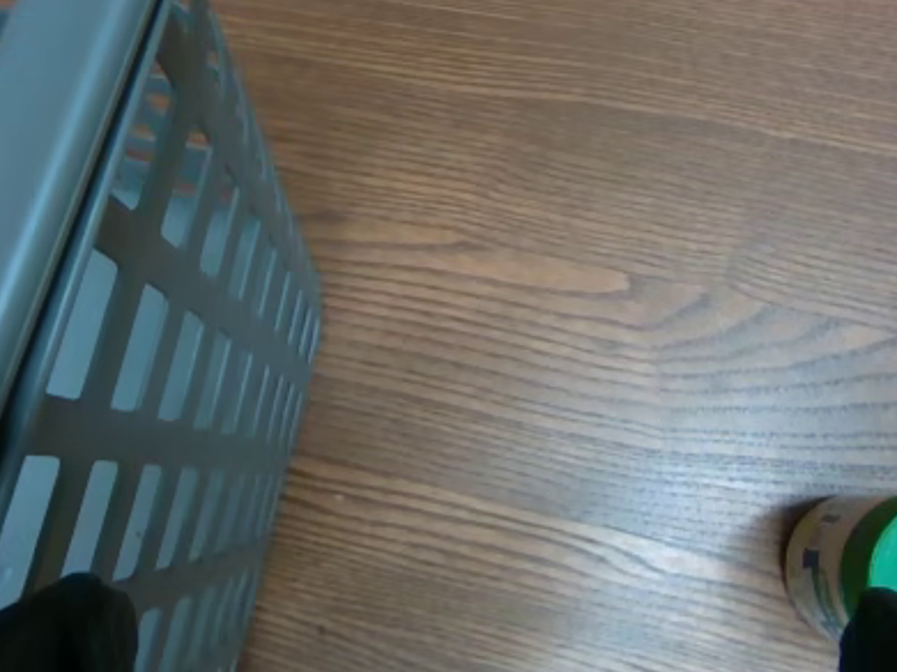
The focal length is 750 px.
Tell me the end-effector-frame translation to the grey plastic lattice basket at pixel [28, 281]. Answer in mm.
50 millimeters left, 43 millimeters up, 9 millimeters forward.
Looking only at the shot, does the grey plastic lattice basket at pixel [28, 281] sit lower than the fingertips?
No.
